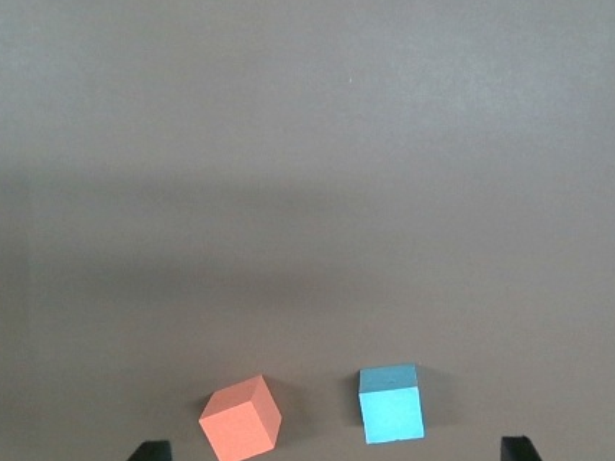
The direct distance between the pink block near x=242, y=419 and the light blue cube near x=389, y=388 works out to 15.4 cm.
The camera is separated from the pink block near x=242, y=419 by 56.9 cm.
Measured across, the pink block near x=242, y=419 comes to 7.9 cm.
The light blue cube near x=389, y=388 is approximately 5.9 cm in width.
